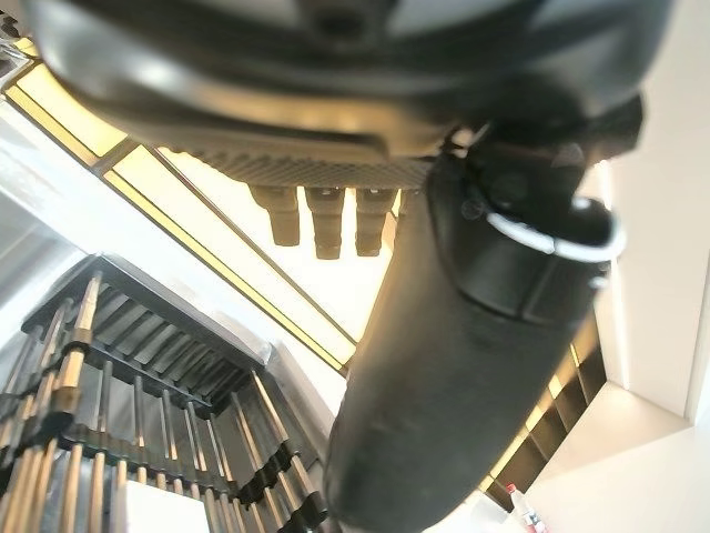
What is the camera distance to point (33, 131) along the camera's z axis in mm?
293

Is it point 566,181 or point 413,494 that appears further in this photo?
point 413,494

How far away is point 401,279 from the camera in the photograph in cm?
5.4

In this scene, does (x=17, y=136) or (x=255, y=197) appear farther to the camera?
(x=17, y=136)

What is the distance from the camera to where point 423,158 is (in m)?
0.064

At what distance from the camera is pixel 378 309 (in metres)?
0.064

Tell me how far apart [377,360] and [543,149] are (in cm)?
4.5

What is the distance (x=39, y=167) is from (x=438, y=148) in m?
0.365

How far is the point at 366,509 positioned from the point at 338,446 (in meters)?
0.019

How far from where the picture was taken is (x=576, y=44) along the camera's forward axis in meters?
0.044

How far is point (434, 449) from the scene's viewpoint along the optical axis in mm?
62

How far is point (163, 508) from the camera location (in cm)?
20.8

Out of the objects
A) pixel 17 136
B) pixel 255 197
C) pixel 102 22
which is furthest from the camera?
pixel 17 136

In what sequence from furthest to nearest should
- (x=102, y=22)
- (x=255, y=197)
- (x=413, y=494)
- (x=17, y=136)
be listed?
(x=17, y=136) → (x=255, y=197) → (x=413, y=494) → (x=102, y=22)

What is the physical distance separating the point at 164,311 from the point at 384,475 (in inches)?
12.27

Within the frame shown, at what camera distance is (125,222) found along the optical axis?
1.112 ft

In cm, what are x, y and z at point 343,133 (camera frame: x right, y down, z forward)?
(-0.5, -2.5, 5.6)

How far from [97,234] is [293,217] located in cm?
27.6

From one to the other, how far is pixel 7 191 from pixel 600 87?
38.2cm

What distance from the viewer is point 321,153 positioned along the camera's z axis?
0.209 ft

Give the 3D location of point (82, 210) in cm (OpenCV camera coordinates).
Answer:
(-25.3, -6.2, 29.5)

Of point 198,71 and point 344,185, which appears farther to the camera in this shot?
point 344,185

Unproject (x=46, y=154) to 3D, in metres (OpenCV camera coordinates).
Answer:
(-0.282, -0.110, 0.290)
